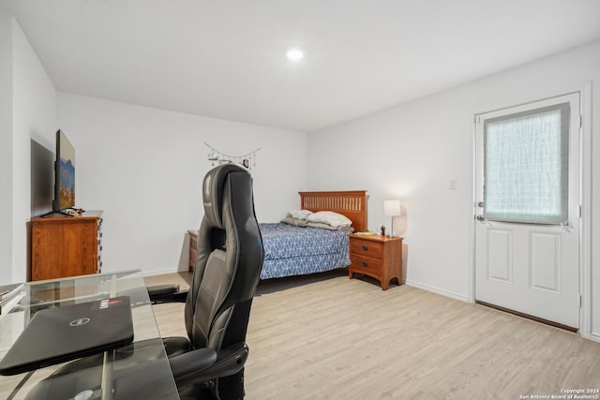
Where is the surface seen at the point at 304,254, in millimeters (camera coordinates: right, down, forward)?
(56, 718, 3732)

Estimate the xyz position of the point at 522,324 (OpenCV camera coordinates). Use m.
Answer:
(2.04, 1.14, 2.59)

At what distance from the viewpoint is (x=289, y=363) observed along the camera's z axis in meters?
1.95

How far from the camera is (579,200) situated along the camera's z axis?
2426mm

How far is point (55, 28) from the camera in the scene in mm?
2199

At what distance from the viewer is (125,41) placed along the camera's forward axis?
237 cm

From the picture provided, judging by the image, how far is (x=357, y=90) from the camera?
344cm

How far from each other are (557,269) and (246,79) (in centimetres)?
356

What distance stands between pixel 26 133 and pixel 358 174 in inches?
155

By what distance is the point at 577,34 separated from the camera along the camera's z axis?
2.24 m

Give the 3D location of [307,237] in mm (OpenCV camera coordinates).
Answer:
(107, 504, 3801)

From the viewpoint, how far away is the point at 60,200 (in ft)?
8.45

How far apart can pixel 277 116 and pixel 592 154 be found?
12.3 feet

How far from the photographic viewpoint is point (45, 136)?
2930mm

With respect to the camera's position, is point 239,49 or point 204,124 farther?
point 204,124

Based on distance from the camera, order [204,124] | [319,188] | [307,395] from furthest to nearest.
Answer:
[319,188]
[204,124]
[307,395]

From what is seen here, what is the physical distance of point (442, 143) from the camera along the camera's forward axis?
11.3ft

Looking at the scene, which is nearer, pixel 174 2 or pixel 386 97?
pixel 174 2

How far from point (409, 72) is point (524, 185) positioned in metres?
1.60

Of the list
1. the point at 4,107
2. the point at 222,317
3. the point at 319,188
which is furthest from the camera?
the point at 319,188

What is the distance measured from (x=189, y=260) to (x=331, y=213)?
231 cm

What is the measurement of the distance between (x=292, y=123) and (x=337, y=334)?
12.1 ft

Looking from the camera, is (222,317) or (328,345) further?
(328,345)
